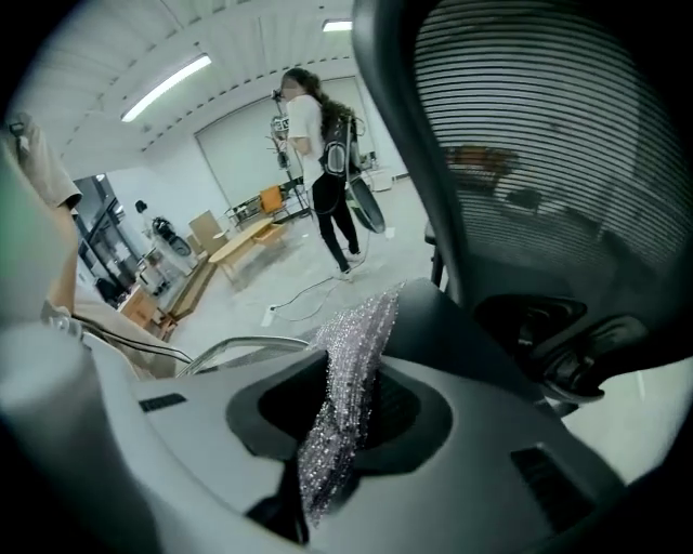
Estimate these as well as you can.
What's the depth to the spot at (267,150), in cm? 263.0 cm
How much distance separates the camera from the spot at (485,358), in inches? 3.8 in
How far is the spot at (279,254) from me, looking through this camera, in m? 2.152 m
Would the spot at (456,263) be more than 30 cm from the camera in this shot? no
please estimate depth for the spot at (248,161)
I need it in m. 2.655 m
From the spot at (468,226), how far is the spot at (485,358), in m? 0.108 m
